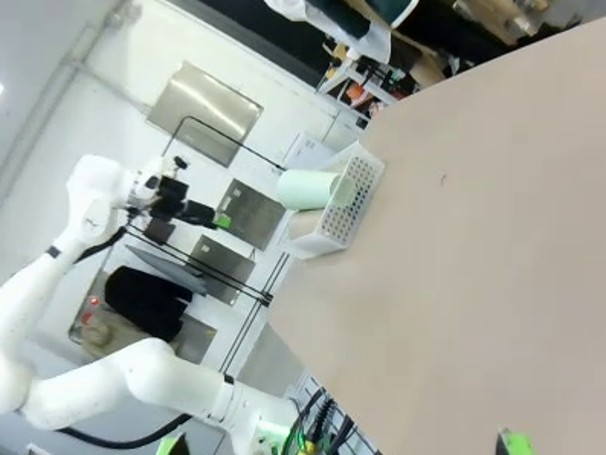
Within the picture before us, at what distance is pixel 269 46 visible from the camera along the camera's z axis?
15.062ft

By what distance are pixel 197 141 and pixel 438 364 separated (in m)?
4.107

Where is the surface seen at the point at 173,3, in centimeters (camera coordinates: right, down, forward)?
(-112.0, -192.7, 442.3)

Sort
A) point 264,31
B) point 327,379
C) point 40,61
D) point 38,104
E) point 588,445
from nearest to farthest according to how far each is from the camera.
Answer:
1. point 588,445
2. point 327,379
3. point 40,61
4. point 38,104
5. point 264,31

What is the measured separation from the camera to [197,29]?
14.683ft

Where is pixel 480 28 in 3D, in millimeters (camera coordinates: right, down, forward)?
(776, -909, 2298)

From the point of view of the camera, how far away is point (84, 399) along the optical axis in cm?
97.2

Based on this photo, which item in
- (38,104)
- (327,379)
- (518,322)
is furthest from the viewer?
(38,104)

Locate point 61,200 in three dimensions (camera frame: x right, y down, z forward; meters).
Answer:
(-1.969, -0.249, 4.249)

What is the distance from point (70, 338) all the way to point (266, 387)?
1.724 meters

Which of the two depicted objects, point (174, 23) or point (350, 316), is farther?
point (174, 23)

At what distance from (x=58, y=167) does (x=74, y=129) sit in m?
0.334

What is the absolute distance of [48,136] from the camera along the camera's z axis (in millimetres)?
4228

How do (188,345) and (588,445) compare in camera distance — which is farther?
(188,345)

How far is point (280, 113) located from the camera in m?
4.595

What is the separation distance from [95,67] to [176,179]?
146.21 inches

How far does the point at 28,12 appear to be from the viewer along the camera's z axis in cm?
303.3

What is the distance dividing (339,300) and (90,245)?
0.513 metres

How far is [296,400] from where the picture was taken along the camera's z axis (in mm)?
1210

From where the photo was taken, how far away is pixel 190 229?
437.3 cm

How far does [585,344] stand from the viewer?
392 mm

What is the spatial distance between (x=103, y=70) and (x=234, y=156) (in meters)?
1.341

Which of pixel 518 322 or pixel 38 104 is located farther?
pixel 38 104
